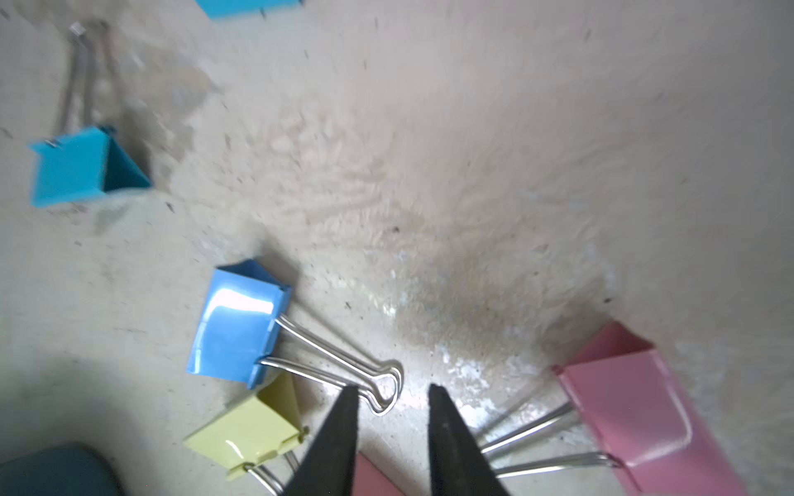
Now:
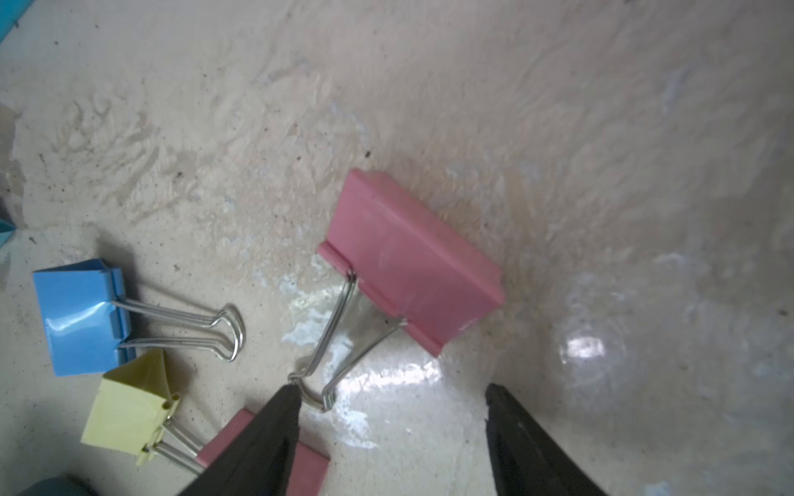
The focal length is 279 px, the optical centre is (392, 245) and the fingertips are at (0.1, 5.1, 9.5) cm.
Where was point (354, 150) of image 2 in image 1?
[595, 292]
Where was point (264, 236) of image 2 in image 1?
[466, 319]
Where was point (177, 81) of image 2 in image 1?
[434, 153]
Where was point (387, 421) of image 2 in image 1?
out of view
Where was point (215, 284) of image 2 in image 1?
[387, 337]
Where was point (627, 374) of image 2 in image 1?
out of view
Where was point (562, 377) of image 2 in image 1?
out of view
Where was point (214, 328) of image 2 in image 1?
[373, 378]
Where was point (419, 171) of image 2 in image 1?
[650, 333]
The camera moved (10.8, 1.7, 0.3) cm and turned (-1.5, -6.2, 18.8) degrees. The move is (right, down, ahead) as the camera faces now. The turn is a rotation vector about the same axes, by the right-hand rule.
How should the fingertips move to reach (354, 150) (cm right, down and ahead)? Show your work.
Same point in image 1: (595, 292)
Lens distortion: small
Corrected for the turn = (595, 292) rotated by (1.5, 6.2, -18.8) degrees = (648, 209)
Parallax in x = 648 − 354 = 294 px
Pixels from centre = 648 − 392 = 256 px
Depth = (focal length × move right − pixels from centre × move ahead) / parallax = (279 × 10.8 − 256 × 0.3) / 294 = (3013.2 − 76.8) / 294 = 2936.4 / 294 = 10.0 cm
Right of the camera ≈ -1.3 cm
Down from the camera ≈ -3.2 cm
From the fingertips = (right, down, depth) − fingertips = (-1.3, -3.2, 10.0) − (0.1, 5.1, 9.5) = (-1.4, -8.3, 0.5) cm
Between the fingers? no
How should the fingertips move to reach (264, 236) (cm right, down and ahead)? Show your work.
Same point in image 1: (466, 319)
Lens distortion: small
Corrected for the turn = (466, 319) rotated by (1.5, 6.2, -18.8) degrees = (518, 280)
Parallax in x = 518 − 264 = 254 px
Pixels from centre = 518 − 392 = 126 px
Depth = (focal length × move right − pixels from centre × move ahead) / parallax = (279 × 10.8 − 126 × 0.3) / 254 = (3013.2 − 37.8) / 254 = 2975.4 / 254 = 11.7 cm
Right of the camera = (x − centre x) × depth / focal length = (264 − 392) × 11.7 / 279 = -5.4 cm
Down from the camera = (y − centre y) × depth / focal length = (236 − 245) × 11.7 / 279 = -0.4 cm
From the fingertips = (right, down, depth) − fingertips = (-5.4, -0.4, 11.7) − (0.1, 5.1, 9.5) = (-5.5, -5.5, 2.2) cm
Between the fingers? no
